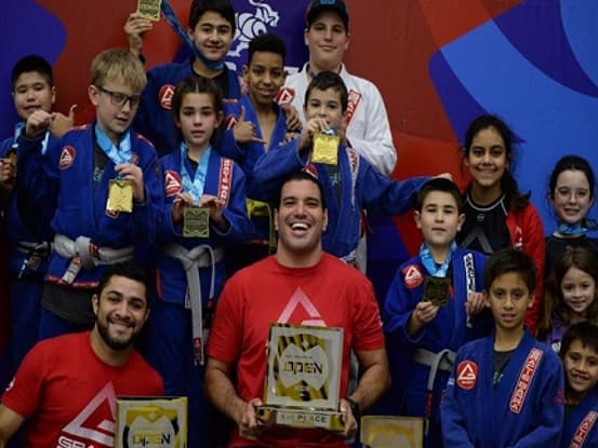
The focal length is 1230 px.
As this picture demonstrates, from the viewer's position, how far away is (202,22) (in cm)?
623

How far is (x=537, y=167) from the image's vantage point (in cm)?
706

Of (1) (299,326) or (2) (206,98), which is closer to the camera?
(1) (299,326)

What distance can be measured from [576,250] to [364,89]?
1.50 metres

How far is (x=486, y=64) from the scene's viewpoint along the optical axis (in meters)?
7.07

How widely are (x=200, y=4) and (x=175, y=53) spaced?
49 cm

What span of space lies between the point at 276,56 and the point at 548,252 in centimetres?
168

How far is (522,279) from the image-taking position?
17.5 feet

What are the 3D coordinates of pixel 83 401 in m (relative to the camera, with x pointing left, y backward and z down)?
(0.90, -5.14, 0.74)

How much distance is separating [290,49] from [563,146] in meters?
1.68

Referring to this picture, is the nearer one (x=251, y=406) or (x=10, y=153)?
(x=251, y=406)

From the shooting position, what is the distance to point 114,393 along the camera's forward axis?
519 cm

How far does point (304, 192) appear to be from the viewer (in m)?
5.31

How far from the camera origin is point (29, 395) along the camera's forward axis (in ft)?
16.7

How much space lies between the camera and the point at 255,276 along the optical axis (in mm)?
5326

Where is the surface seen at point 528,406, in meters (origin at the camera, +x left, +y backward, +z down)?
(-0.95, -5.11, 0.76)

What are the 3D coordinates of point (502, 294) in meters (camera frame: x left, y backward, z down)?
(-0.88, -5.31, 0.30)

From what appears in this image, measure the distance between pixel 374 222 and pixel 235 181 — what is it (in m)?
1.34

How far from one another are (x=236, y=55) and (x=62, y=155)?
1546mm

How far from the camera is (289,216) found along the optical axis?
208 inches
